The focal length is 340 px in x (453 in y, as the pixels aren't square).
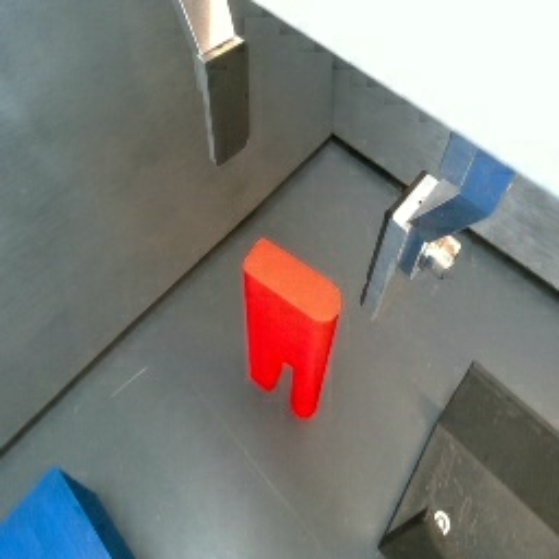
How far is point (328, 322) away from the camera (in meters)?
0.166

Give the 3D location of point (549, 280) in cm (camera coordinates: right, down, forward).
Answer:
(23.7, -0.1, 29.0)

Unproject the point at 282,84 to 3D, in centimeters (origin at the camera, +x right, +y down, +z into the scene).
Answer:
(1.0, -14.9, 34.3)

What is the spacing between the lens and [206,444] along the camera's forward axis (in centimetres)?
23.6

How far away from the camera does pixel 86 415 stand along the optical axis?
9.60 inches

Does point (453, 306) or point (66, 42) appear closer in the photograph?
point (66, 42)

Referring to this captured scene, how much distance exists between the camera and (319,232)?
1.074ft

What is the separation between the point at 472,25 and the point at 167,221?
0.253 m

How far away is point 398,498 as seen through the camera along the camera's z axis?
8.77 inches

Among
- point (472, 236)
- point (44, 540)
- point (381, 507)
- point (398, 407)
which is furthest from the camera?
point (472, 236)

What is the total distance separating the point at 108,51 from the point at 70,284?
133mm

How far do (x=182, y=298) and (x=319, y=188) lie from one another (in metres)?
0.164

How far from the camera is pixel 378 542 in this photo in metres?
0.211

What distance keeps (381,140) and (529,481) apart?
0.256 meters

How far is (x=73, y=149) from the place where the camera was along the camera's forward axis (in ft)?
0.797

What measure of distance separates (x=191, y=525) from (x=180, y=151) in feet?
0.695

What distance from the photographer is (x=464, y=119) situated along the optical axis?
69mm

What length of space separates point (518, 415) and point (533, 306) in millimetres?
115

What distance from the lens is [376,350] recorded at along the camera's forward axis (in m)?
0.272

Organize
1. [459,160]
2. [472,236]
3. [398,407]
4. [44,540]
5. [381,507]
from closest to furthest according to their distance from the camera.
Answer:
1. [459,160]
2. [44,540]
3. [381,507]
4. [398,407]
5. [472,236]

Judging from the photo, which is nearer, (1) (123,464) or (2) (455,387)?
(1) (123,464)

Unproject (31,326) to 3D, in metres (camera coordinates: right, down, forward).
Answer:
(-0.166, 0.023, 0.233)

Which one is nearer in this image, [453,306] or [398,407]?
[398,407]
